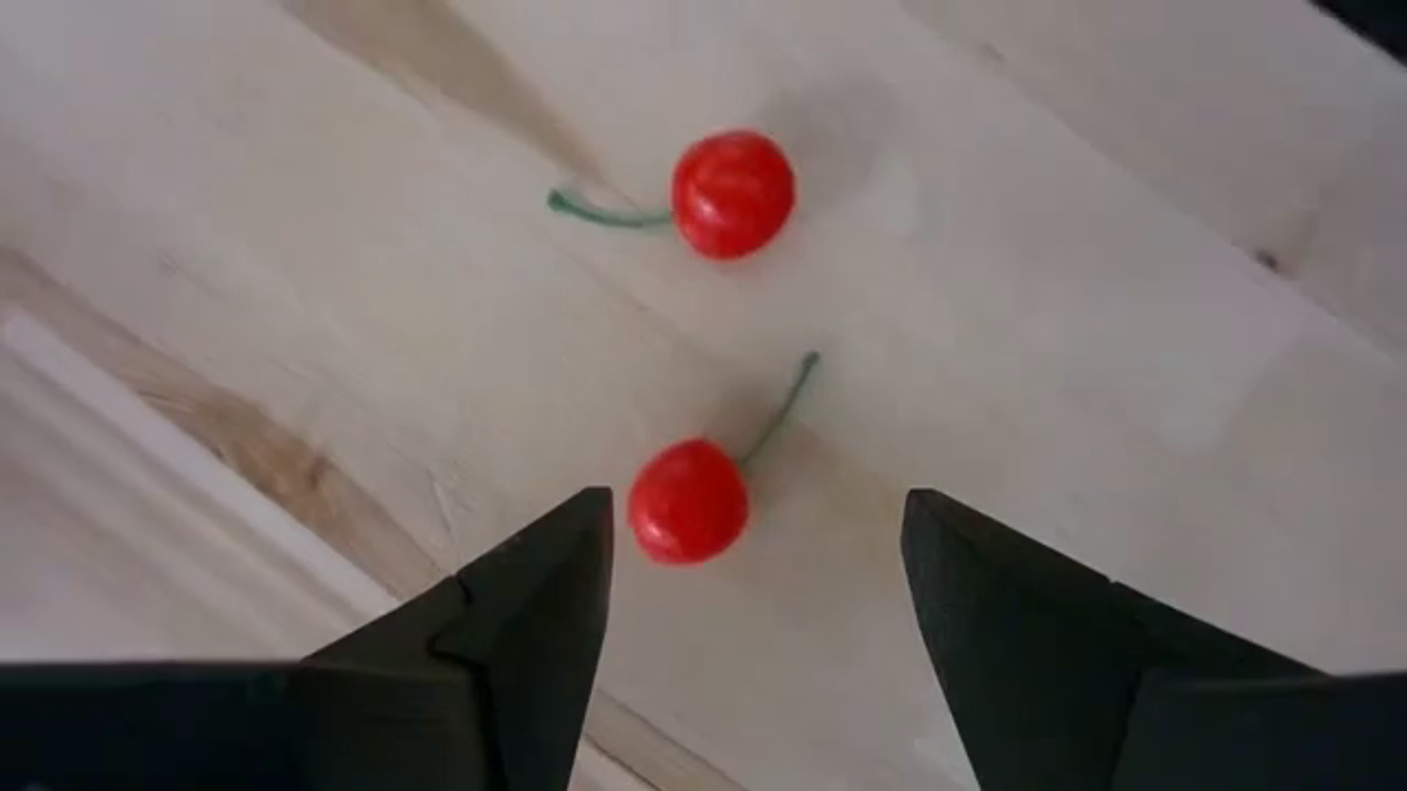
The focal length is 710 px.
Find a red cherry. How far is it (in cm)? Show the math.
Position in the image: (735, 183)
Endpoints: (734, 132), (734, 258)
Size in pixels = 258 - 132 = 126 px
True size: about 2.5 cm
Depth = focal length * true size / size in pixels = 710 * 2.5 / 126 = 14.1 cm
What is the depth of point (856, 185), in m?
0.160
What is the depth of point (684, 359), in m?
0.161
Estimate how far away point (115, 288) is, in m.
0.164
